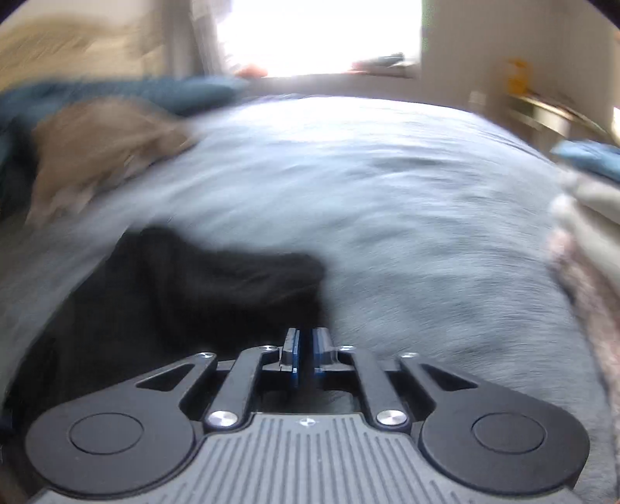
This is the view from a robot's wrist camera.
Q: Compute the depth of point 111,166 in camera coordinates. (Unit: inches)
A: approx. 19.8 inches
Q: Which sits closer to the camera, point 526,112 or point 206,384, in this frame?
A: point 206,384
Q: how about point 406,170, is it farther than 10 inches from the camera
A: yes
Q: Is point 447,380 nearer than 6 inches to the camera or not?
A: yes
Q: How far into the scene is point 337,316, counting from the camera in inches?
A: approx. 8.0 inches
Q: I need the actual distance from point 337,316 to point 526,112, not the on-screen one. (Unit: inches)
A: approx. 78.5 inches
